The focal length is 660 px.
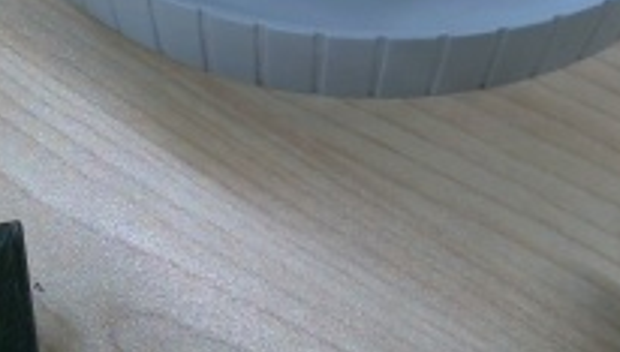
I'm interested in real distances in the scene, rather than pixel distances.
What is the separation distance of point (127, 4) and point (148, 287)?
0.170ft

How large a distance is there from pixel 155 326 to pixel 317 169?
0.123ft

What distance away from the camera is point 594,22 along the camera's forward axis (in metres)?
0.12

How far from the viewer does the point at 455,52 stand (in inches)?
4.43

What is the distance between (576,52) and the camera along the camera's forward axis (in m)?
0.12

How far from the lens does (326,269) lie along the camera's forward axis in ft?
0.34

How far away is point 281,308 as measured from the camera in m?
0.10

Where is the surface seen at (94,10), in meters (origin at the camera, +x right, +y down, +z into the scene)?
(-0.042, -0.032, 0.126)

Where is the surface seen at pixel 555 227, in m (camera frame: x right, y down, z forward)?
(0.040, 0.009, 0.109)

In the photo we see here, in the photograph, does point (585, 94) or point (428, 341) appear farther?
point (585, 94)

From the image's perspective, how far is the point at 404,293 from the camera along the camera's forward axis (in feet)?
0.33

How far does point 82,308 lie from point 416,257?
0.05m

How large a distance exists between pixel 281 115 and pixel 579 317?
59 millimetres

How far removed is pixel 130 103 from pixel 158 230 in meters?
0.03

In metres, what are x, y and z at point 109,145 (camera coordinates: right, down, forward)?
(-0.035, -0.005, 0.114)

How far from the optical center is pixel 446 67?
0.12 m

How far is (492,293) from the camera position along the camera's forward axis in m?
0.10

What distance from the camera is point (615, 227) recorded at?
0.11m

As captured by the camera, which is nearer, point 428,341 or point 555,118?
point 428,341
